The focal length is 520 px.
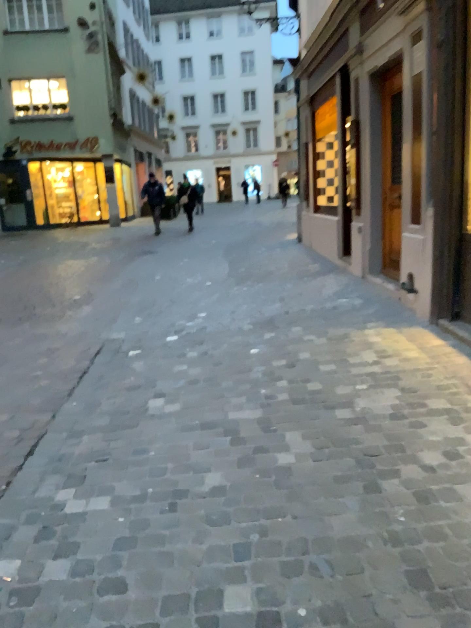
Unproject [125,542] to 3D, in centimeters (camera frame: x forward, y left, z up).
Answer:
(197, 41, -88)

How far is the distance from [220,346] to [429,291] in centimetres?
180

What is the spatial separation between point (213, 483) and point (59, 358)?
225 centimetres

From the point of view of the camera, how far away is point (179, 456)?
2557mm

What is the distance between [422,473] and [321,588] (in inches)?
31.2

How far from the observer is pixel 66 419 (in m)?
3.08

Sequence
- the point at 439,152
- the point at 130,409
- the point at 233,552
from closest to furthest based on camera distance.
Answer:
1. the point at 233,552
2. the point at 130,409
3. the point at 439,152

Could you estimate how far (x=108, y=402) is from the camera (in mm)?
3275

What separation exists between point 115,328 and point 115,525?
289 cm

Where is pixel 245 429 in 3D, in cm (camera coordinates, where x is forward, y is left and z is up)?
(277, -6, -64)

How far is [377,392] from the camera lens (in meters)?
3.08

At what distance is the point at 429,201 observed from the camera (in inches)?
169

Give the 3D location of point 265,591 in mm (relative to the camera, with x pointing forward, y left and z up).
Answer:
(1673, -97, -905)

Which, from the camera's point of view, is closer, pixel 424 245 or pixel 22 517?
pixel 22 517

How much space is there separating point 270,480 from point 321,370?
4.35 feet

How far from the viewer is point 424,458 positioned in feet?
7.68

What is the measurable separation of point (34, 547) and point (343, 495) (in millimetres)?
1216

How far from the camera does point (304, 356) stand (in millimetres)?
3797

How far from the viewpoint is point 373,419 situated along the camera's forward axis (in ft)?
9.03

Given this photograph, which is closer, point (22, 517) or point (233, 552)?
point (233, 552)

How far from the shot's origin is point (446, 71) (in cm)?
392

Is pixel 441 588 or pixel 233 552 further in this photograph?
pixel 233 552

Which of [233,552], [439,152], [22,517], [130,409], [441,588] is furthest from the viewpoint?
[439,152]
